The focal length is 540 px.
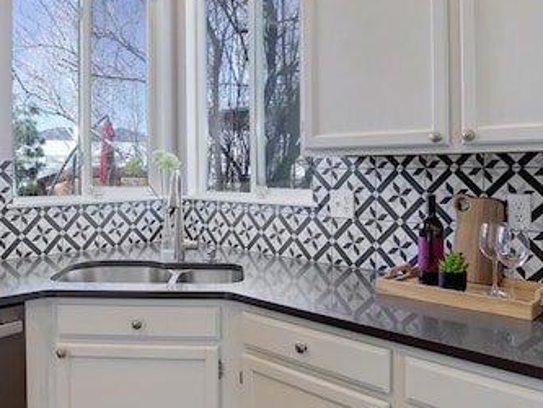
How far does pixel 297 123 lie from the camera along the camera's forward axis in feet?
8.36

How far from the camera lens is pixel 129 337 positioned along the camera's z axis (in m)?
1.87

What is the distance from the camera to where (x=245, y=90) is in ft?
9.17

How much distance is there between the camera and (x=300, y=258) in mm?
2443

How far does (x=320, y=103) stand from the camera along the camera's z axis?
197cm

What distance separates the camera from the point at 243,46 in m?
2.79

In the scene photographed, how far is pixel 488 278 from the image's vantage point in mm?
1865

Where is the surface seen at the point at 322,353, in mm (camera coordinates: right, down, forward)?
(139, 428, 1632)

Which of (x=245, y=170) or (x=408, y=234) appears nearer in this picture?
(x=408, y=234)

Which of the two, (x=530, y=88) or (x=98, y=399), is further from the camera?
(x=98, y=399)

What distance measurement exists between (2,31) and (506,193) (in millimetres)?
2162

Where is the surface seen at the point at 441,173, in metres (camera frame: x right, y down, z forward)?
(0.60, -0.11, 2.03)

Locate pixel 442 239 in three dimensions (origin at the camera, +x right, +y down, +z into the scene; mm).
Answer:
(566, 113, 1921)

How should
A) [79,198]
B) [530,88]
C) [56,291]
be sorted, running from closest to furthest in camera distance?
[530,88] → [56,291] → [79,198]

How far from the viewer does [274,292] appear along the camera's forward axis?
1.87 m

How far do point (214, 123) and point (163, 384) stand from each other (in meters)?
1.53

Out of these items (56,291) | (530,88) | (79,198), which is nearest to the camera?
(530,88)

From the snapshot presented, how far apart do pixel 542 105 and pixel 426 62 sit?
345 millimetres

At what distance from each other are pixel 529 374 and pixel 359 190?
110cm

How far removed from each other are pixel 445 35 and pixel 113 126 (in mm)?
1811

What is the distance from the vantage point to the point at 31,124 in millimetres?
2494

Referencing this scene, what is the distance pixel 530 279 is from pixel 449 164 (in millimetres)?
452

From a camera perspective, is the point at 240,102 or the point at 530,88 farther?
the point at 240,102
